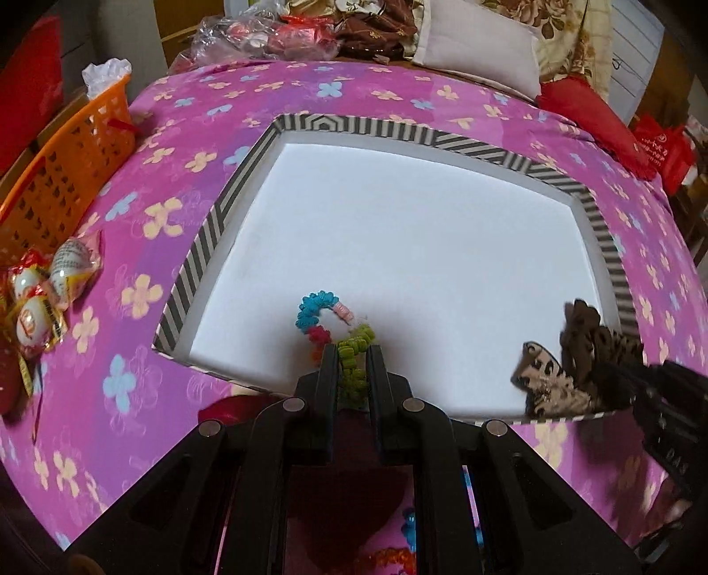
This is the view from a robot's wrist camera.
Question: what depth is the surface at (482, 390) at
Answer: 14.3cm.

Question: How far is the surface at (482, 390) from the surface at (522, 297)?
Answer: 7.8cm.

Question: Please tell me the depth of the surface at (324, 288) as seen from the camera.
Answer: 17.0cm.

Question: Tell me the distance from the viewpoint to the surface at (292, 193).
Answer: 20.9cm.

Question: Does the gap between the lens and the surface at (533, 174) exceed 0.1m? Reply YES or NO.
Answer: YES.

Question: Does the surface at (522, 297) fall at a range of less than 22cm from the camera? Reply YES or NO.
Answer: YES.

